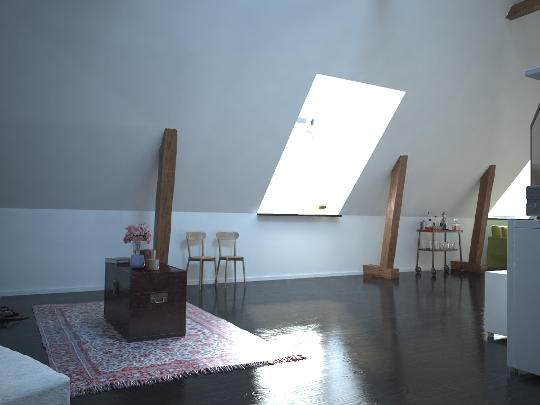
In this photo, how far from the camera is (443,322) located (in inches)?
163

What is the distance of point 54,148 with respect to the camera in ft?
15.9

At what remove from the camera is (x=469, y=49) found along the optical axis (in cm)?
610

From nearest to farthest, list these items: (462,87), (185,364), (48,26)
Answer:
(185,364)
(48,26)
(462,87)

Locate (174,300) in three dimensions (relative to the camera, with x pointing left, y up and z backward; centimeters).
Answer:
(71, -73, -349)

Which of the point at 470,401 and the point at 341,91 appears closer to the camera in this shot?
the point at 470,401

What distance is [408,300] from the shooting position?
5248mm

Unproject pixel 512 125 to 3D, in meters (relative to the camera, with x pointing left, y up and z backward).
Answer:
(-3.90, 1.24, -7.51)

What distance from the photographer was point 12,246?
16.7ft

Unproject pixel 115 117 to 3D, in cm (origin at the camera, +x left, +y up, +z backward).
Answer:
(161, 88, -487)

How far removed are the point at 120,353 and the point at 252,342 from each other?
909 millimetres

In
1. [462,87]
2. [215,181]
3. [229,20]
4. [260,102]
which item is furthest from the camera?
[462,87]

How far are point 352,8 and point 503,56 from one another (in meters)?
2.69

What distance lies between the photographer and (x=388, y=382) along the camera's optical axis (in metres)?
2.62

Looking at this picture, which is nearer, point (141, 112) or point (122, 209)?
point (141, 112)

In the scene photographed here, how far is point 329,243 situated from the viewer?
23.8 ft

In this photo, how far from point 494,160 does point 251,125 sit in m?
4.70

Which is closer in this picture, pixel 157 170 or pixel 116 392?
pixel 116 392

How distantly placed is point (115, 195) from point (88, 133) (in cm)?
90

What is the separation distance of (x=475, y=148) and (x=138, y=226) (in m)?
5.78

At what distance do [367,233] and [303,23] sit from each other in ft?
12.4

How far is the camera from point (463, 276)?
7.59 metres

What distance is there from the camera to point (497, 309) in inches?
142
